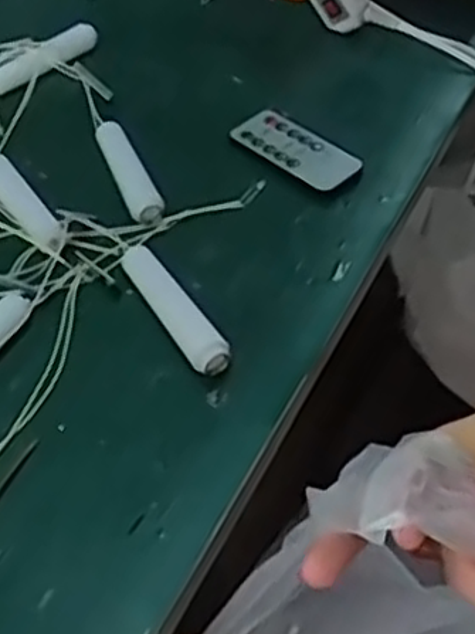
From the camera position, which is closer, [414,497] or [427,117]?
[414,497]

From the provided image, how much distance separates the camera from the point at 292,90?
0.601 m

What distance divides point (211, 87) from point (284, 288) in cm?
21.5

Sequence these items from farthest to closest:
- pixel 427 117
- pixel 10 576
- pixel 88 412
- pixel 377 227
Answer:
pixel 427 117 → pixel 377 227 → pixel 88 412 → pixel 10 576

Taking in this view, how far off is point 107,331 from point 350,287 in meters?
0.136

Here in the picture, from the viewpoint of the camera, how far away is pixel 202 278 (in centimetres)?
47.7

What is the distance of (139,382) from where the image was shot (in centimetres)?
43.4

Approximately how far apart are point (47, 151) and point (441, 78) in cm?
28.4

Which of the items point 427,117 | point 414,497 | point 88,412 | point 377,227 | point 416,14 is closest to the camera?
point 414,497

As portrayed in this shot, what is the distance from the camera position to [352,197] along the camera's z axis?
525 mm

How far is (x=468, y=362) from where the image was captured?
0.774 metres

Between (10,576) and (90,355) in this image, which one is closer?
(10,576)

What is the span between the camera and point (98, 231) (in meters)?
0.488

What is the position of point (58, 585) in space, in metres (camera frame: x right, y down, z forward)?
(-0.073, 0.108, 0.369)

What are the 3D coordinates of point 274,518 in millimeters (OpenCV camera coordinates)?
(36, 199, 906)

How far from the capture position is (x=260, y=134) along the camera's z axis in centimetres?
55.8

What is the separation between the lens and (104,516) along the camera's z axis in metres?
0.390

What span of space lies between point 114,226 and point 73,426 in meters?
0.133

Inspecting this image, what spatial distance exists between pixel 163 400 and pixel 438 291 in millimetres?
355

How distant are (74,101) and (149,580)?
0.332m

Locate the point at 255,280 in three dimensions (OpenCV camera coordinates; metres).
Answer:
(0.010, -0.020, 0.476)

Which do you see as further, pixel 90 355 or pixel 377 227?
pixel 377 227

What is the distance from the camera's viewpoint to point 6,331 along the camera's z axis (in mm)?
441
